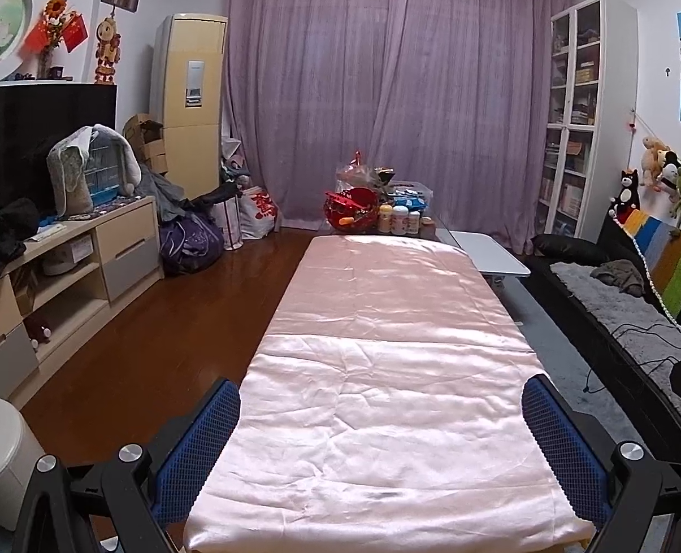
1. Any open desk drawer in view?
no
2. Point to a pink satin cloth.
<382, 369>
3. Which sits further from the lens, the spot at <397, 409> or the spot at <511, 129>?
the spot at <511, 129>
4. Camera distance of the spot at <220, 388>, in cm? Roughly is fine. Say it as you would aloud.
ten centimetres
